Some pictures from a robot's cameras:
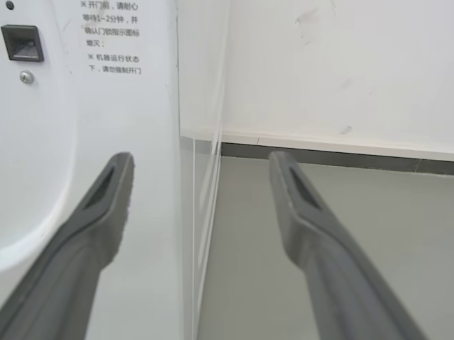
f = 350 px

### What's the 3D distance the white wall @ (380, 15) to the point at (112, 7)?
roughly 700 mm

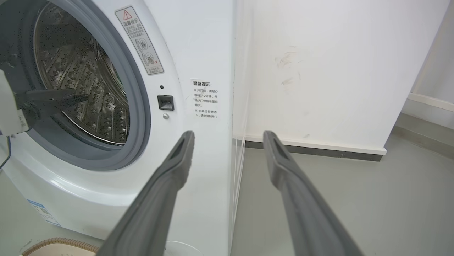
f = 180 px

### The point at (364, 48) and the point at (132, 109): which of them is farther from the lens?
the point at (364, 48)

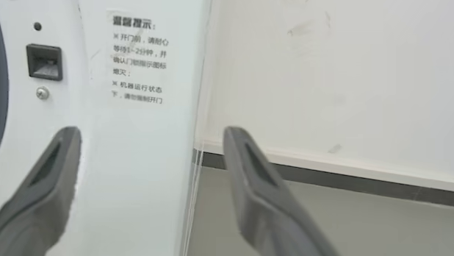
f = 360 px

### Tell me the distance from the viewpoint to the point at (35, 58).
roughly 208 mm

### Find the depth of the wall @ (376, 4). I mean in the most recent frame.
roughly 754 mm

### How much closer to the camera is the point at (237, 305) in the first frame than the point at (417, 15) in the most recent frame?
151 mm

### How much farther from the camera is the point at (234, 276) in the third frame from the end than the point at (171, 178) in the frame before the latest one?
576 mm

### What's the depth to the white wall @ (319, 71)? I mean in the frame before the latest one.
roughly 722 mm

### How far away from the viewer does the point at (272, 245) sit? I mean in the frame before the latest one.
roughly 529 mm

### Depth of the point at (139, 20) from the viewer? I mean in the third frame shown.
roughly 177 mm

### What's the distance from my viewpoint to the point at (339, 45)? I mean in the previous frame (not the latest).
roughly 665 mm

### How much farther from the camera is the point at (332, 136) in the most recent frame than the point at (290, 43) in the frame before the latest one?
193 mm

